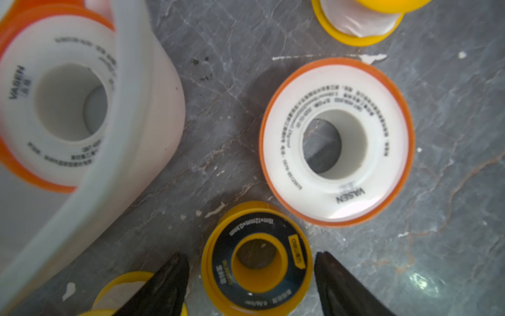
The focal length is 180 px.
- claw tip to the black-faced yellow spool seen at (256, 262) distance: 15 mm.
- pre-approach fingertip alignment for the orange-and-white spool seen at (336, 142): Right by 50 mm; up by 49 mm.
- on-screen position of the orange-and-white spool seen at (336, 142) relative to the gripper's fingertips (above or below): Above.
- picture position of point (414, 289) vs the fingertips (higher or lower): Lower.
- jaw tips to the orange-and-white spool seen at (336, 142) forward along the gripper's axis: 36 mm.
